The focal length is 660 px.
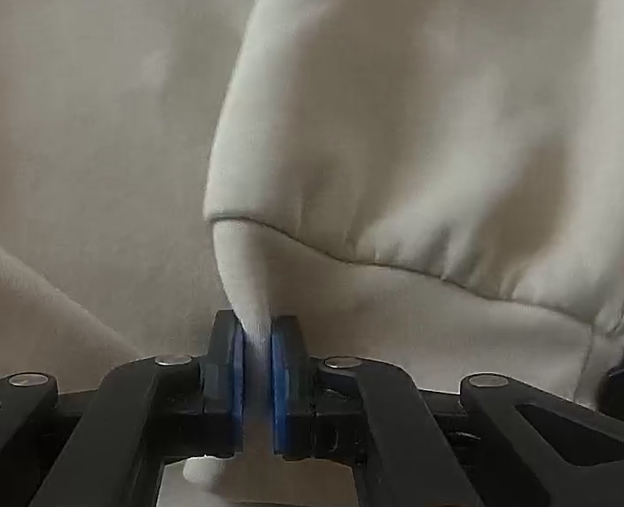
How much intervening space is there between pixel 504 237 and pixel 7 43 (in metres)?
0.151

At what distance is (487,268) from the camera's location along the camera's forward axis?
0.184 m

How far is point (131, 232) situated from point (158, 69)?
47 millimetres

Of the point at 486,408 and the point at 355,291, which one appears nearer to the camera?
the point at 486,408

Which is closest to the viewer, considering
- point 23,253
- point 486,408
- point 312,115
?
point 486,408

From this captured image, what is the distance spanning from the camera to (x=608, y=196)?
193mm

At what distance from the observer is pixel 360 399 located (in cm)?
9.6

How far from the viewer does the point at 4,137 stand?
15.9 centimetres

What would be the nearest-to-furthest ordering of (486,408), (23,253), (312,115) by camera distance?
(486,408)
(23,253)
(312,115)

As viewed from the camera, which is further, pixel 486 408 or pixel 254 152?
pixel 254 152

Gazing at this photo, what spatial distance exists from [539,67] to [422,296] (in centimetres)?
9.2

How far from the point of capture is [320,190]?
176 mm

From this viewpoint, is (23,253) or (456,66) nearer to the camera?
(23,253)

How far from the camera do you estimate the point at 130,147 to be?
170 mm

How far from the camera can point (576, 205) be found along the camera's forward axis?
0.637ft

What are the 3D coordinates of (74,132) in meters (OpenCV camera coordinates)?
(-0.063, -0.031, 0.166)

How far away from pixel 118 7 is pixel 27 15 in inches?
1.06

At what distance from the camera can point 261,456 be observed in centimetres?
14.0

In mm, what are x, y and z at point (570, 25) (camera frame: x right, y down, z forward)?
(95, -80, 218)

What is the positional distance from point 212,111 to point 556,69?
0.385ft

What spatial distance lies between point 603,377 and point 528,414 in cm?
10.3

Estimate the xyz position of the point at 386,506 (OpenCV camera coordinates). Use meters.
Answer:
(0.009, 0.028, 0.071)

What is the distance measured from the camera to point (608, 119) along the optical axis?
0.204 metres
